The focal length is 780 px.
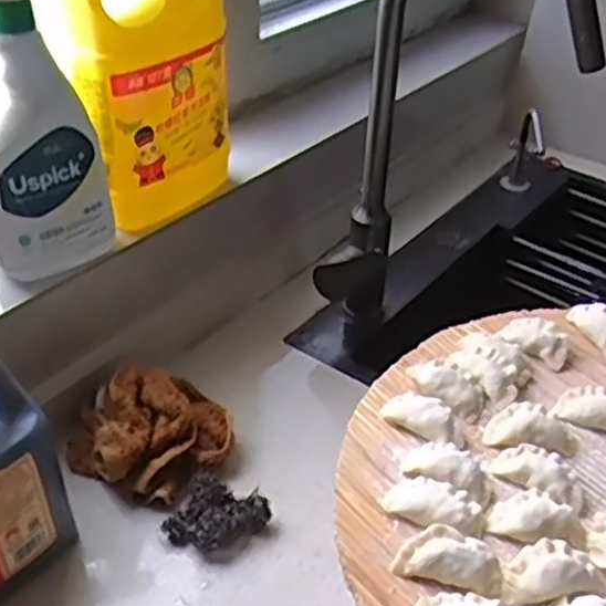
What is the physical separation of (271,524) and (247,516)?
0.094 feet

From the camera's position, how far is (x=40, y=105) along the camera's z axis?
0.614 meters

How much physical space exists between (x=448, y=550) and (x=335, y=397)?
0.365 m

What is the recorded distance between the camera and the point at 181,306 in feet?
2.805

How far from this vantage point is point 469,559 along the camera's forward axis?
1.554 ft

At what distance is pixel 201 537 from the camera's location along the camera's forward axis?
62.4 centimetres

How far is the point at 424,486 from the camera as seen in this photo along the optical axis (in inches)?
20.70

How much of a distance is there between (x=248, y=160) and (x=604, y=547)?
27.03 inches

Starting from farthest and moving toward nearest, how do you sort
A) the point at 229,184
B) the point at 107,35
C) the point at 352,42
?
the point at 352,42
the point at 229,184
the point at 107,35

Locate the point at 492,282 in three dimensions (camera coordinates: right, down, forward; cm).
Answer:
(28.5, -3.1, 116.6)

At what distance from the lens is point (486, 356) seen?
2.085ft

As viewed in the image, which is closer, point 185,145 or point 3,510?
point 3,510

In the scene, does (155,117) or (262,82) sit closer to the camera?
(155,117)

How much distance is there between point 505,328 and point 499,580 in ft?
0.857

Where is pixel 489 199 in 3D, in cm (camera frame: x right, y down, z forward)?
(27.6, -15.3, 115.3)

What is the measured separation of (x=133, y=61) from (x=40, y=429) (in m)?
0.304

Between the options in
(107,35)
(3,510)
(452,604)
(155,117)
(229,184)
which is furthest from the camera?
(229,184)

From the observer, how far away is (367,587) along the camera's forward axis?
472mm

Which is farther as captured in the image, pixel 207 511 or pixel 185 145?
pixel 185 145

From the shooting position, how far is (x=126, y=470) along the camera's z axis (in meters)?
0.658

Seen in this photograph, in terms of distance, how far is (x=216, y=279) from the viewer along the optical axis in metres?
0.863

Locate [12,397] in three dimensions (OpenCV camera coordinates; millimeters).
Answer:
(-202, 66, 560)

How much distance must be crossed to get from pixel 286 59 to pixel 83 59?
1.221 ft
